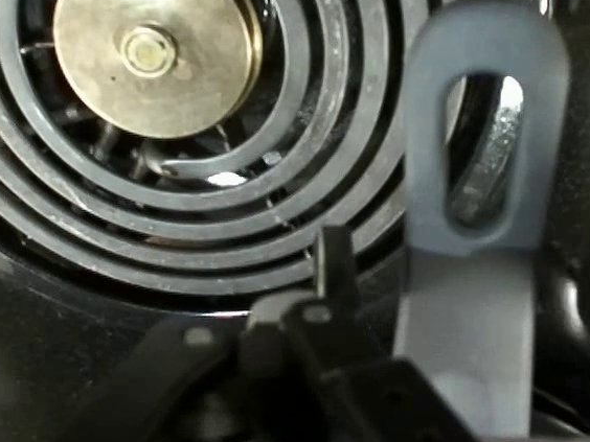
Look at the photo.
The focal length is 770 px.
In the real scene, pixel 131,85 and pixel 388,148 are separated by 83 millimeters, point to point.
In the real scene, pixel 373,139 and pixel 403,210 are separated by 27 millimeters, point to point.
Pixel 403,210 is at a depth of 253 millimeters.
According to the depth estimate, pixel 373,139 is 244 millimeters from the camera.
